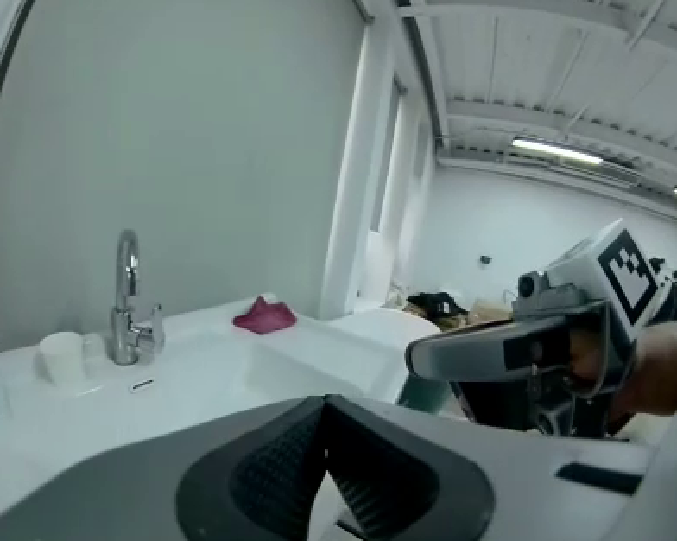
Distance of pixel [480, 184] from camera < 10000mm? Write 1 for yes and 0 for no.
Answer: 1
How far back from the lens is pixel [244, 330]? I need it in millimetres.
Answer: Around 685mm.
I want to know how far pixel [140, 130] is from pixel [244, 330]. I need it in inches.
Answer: Around 23.5in.
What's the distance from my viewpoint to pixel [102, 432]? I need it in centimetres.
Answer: Around 29.8cm.
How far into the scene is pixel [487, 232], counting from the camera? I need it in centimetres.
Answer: Around 388.1cm.
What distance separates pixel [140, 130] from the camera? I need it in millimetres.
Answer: Around 498mm.
